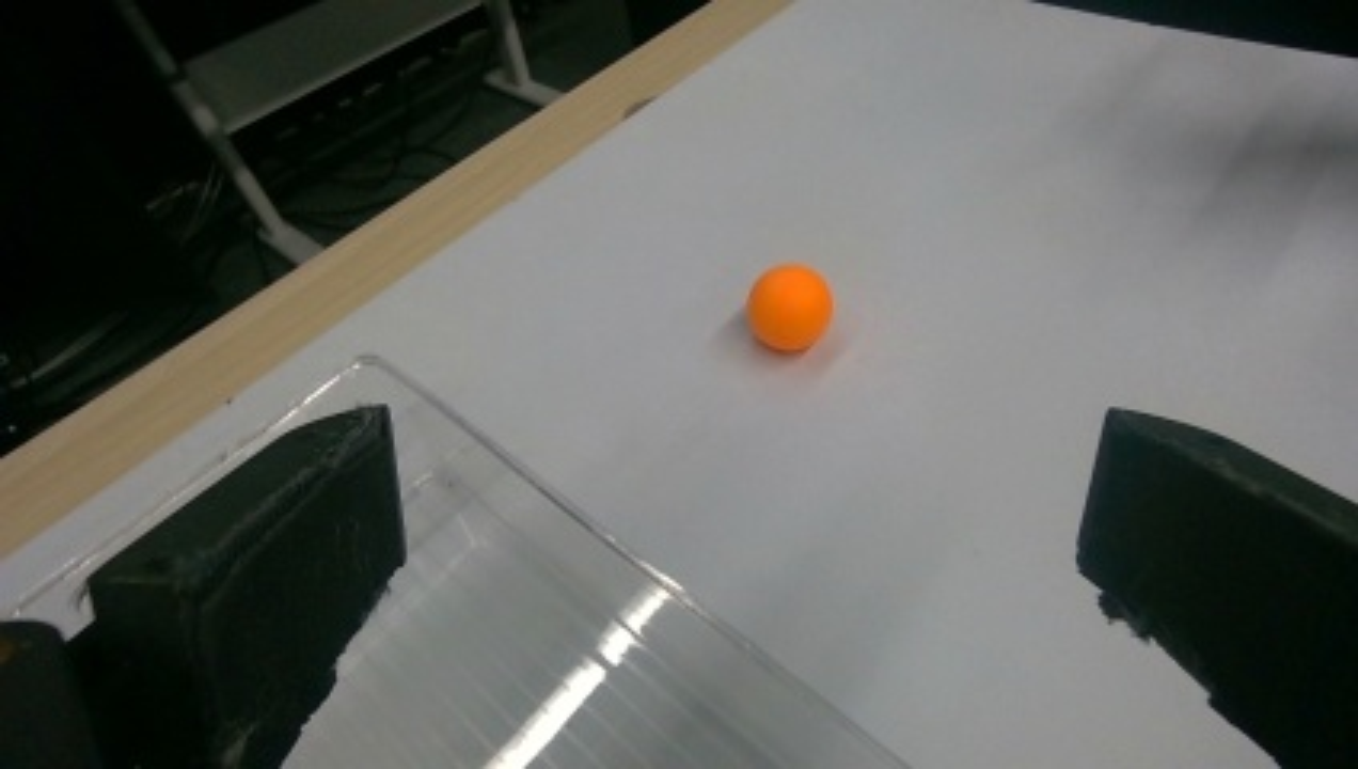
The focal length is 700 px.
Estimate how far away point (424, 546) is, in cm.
30.1
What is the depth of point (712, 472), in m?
0.310
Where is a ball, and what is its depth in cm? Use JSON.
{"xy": [792, 305], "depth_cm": 31.8}
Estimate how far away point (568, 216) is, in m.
0.445
